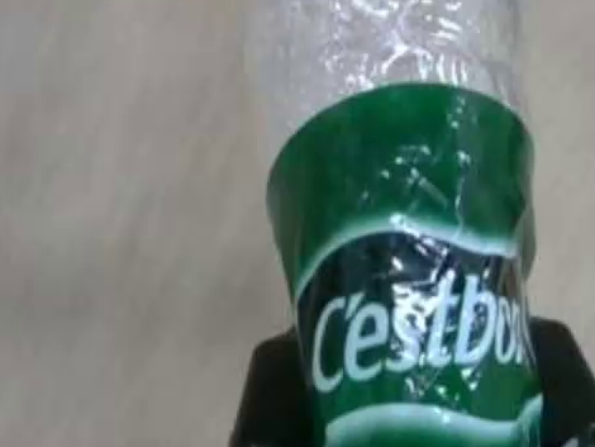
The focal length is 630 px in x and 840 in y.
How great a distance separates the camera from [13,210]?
8.83 inches

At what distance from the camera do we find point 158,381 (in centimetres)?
21.4

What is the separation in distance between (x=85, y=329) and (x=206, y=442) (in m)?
0.049

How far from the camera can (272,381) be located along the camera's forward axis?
4.24 inches

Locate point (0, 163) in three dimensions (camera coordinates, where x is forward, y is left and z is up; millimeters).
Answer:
(230, 103, 15)

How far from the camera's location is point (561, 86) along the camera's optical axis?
34.4 centimetres

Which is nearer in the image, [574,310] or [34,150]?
[34,150]

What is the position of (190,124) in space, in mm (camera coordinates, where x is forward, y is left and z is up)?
(260, 43, 30)

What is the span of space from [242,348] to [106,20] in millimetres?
120

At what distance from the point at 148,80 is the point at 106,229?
5.5 cm

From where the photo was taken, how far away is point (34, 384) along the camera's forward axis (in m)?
0.203

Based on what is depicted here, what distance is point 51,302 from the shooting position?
0.215 meters

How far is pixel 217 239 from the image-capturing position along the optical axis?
0.795ft

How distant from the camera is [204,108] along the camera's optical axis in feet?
0.869

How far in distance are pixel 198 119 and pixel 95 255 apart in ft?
0.201

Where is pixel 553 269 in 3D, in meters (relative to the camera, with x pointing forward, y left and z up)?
(0.288, -0.123, -0.016)

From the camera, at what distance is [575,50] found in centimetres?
36.2

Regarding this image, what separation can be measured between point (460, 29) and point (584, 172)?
0.250m

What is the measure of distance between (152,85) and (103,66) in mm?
19
